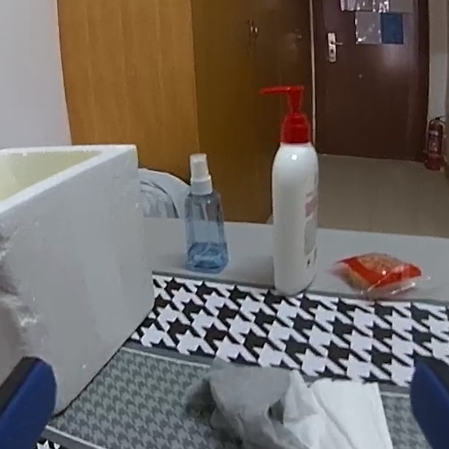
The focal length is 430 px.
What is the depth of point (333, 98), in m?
3.637
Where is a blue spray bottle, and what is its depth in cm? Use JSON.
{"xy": [207, 228], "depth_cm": 46.4}
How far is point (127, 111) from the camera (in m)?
1.551
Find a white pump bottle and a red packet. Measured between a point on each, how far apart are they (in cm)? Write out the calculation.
White pump bottle: pixel (295, 217), depth: about 39.1 cm
Red packet: pixel (379, 273), depth: about 40.8 cm
Offset across the image: about 10.3 cm
Depth offset = 40.8 - 39.1 = 1.7 cm
Total distance = sqrt(offset across the image^2 + depth offset^2) = sqrt(10.3^2 + 1.7^2) = 10.4 cm
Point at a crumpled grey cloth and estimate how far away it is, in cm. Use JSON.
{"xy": [256, 410], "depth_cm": 22.5}
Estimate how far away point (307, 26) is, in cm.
332.3
